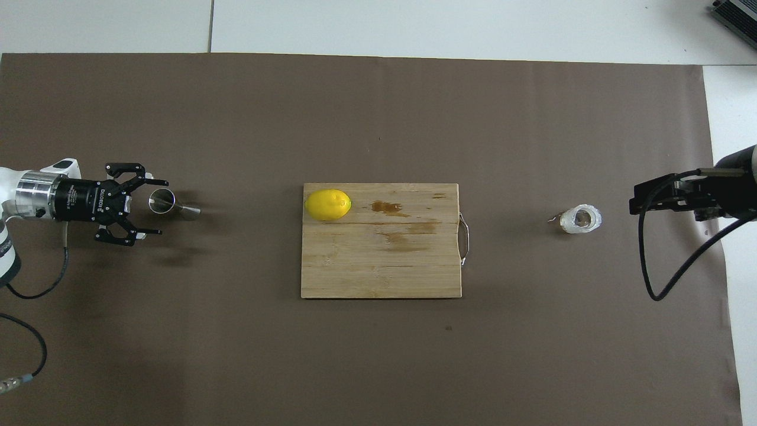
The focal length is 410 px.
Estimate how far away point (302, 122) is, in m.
0.907
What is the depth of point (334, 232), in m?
0.855
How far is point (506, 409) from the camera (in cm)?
82.6
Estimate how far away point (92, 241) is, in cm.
85.8
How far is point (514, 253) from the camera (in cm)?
87.6
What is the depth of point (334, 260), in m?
0.850
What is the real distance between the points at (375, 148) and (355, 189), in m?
0.106
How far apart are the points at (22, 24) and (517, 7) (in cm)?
115.7
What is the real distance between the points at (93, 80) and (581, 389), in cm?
126.0
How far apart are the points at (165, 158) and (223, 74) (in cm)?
22.8
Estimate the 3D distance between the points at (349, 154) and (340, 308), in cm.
33.3
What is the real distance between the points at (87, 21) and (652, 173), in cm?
133.1
